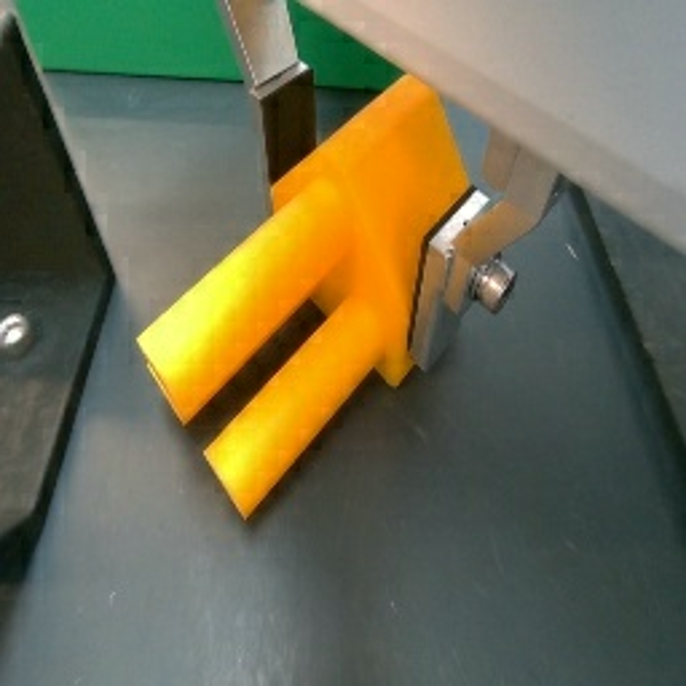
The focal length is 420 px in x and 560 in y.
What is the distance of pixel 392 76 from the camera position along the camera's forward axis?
0.24 m

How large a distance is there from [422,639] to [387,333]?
6.8 centimetres

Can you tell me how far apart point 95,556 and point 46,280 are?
8.3 cm

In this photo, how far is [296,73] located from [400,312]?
0.07 m

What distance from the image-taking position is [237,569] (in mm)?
121

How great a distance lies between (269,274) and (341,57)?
0.15 m

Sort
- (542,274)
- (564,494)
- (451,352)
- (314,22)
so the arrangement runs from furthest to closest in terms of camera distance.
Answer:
(314,22), (542,274), (451,352), (564,494)

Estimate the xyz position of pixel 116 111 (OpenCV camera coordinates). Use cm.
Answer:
(-11.8, -9.3, 22.3)

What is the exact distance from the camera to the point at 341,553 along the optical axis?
12.5 centimetres

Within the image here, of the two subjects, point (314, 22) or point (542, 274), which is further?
point (314, 22)

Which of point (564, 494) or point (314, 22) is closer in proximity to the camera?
point (564, 494)

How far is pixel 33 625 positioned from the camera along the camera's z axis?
0.11m

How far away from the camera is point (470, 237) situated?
0.11 meters

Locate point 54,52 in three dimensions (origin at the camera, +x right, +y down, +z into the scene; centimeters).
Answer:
(-15.6, -12.1, 23.0)

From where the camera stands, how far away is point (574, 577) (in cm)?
12.5

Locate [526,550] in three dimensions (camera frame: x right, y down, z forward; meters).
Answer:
(0.059, 0.048, 0.128)

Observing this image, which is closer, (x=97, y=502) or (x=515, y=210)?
(x=515, y=210)

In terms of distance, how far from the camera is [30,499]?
0.12m

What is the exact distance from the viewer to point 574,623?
0.391 feet

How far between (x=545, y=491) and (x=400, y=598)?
5.6cm

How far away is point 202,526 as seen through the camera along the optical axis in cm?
12.6

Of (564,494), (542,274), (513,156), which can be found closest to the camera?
(513,156)

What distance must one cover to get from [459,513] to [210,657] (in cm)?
7.9
